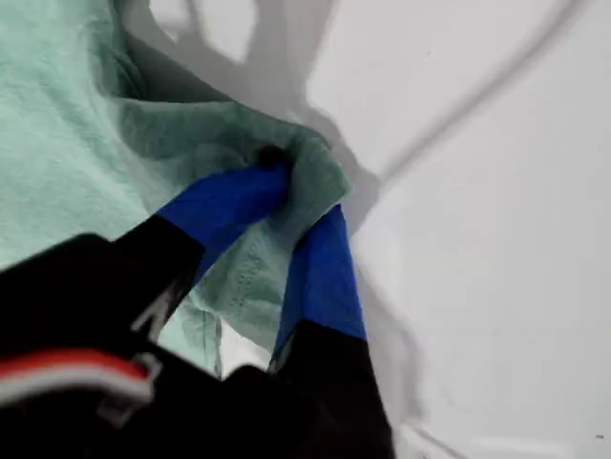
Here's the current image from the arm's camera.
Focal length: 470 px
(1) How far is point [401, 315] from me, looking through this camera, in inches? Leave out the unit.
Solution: 9.2
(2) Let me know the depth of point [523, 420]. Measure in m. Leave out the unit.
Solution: 0.243
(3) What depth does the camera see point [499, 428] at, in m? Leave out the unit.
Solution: 0.250
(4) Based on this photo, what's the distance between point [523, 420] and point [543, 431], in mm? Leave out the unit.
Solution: 12
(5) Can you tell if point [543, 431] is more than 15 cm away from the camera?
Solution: yep
